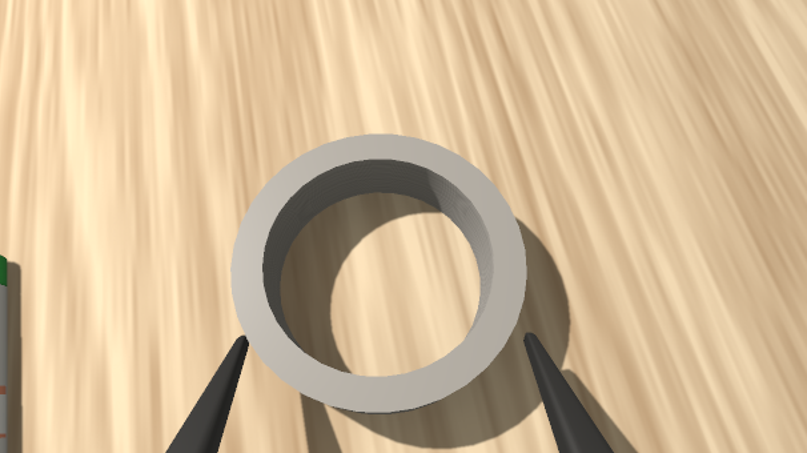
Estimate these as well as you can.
1. does the gripper need to shift right to line up with point (x=420, y=232)
1) No 2) Yes
2
2. does the gripper need to shift right to line up with point (x=281, y=55)
1) No 2) Yes
1
3. does the gripper need to shift right to line up with point (x=486, y=272)
1) No 2) Yes
2
4. How far is the roll of tape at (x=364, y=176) from the end of the gripper fingers?
1) 5.0 inches 2) 2.5 inches
2
5. how much further does the gripper need to advance to be level with point (x=281, y=55)
1) 4.9 inches 2) 2.5 inches
1
6. Along the approach axis only, how far from the fingertips to point (x=420, y=232)?
1) 3.5 inches 2) 1.9 inches
2
